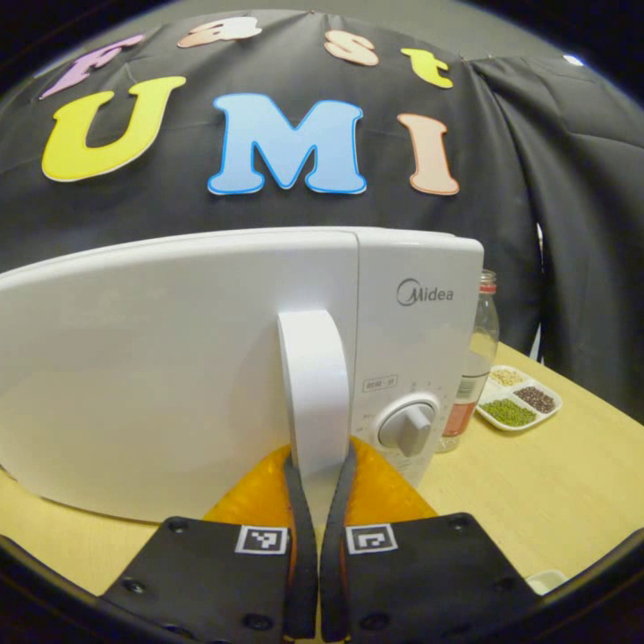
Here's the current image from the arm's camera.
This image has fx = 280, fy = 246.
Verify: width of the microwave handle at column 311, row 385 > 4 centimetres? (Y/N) N
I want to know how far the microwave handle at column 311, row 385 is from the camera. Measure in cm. Somewhere near 9.9 centimetres.
